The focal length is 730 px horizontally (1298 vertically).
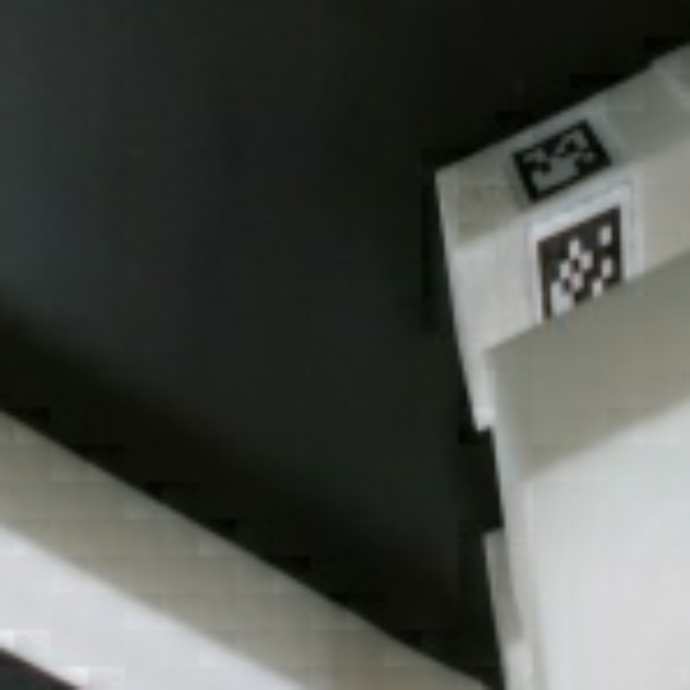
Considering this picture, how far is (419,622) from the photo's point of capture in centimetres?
23.4

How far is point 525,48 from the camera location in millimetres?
195

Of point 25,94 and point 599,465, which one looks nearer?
point 599,465

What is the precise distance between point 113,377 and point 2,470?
0.103ft

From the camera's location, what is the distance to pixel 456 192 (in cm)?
18.9

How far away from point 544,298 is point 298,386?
0.246 feet

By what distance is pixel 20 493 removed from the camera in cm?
20.1

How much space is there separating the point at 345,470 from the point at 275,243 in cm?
4.5

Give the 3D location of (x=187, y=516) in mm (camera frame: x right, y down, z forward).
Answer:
(-48, 29, 224)

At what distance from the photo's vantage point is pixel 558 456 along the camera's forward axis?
10.7cm

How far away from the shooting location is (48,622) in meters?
0.196

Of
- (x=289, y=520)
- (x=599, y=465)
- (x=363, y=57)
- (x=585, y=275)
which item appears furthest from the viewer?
(x=289, y=520)

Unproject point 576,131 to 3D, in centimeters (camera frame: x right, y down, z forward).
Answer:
(6.0, -3.1, 18.7)

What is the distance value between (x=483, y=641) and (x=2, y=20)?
171 mm

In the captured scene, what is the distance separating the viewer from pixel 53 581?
0.194m

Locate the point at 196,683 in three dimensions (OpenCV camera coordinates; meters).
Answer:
(-0.040, 0.052, 0.201)

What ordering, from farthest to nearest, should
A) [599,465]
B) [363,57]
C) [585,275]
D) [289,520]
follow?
[289,520] > [363,57] > [585,275] > [599,465]

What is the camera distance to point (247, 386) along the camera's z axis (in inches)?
8.48

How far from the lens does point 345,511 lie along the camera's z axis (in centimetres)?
22.4

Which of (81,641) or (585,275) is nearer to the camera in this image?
(585,275)

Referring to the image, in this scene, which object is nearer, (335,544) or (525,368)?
(525,368)

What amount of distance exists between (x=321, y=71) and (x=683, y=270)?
10.3 cm
